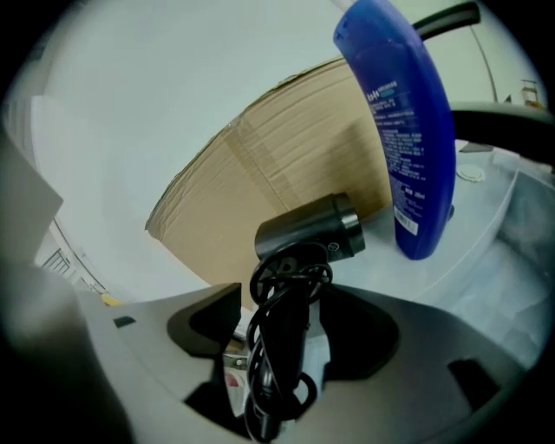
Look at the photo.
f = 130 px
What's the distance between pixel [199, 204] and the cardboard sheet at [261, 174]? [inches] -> around 4.5 in
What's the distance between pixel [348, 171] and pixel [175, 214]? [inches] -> around 11.4 in
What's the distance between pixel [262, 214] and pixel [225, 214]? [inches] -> around 2.3 in
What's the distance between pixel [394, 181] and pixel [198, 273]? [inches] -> around 15.7 in
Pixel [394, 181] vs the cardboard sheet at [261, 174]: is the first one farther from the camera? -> no
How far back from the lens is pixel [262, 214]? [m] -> around 0.188 m
